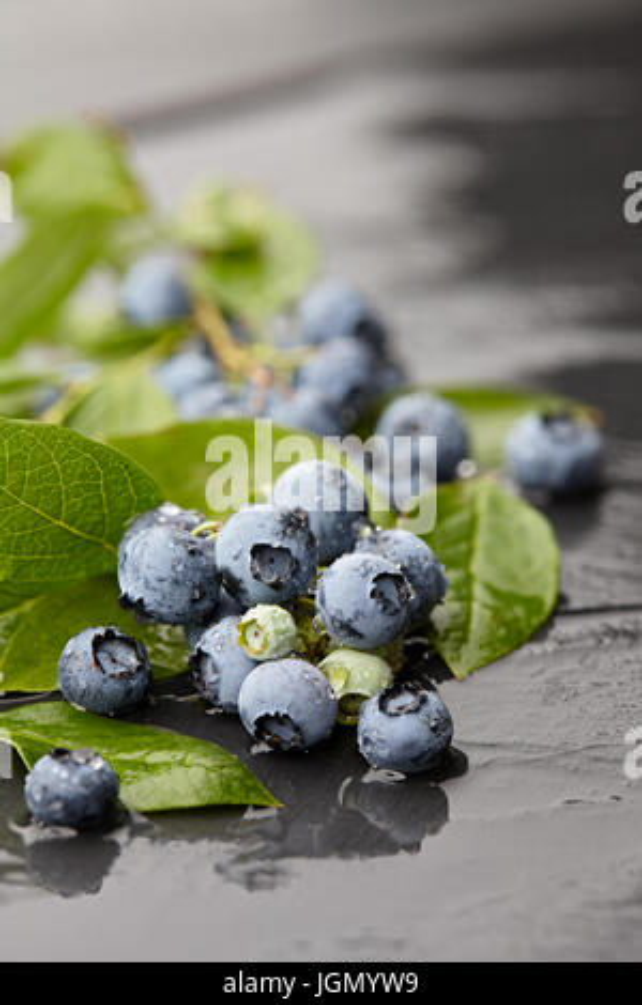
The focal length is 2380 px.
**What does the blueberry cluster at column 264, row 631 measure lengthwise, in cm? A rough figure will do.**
6 cm

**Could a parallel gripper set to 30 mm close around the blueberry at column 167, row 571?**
yep

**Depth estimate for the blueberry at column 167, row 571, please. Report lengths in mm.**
352 mm

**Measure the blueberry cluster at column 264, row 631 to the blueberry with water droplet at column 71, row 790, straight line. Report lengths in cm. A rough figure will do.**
4 cm

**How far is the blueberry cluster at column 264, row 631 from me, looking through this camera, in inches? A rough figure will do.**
14 in

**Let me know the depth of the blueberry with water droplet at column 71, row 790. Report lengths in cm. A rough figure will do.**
33 cm

